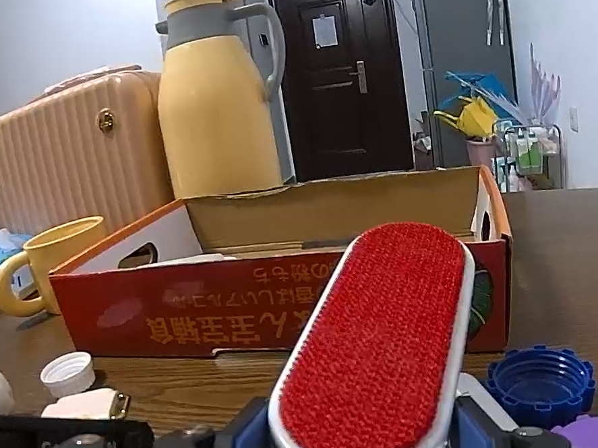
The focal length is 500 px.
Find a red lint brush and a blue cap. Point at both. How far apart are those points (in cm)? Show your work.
Red lint brush: at (363, 398), depth: about 12.6 cm
Blue cap: at (543, 386), depth: about 22.6 cm
Offset in the image plane: about 8.8 cm
Depth offset = 22.6 - 12.6 = 10.0 cm
Distance = sqrt(offset in the image plane^2 + depth offset^2) = sqrt(8.8^2 + 10.0^2) = 13.3 cm
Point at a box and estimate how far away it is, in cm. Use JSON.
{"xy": [205, 276], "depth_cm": 29.4}
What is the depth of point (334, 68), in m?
4.367
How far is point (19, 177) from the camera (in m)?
0.560
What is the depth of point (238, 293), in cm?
29.6
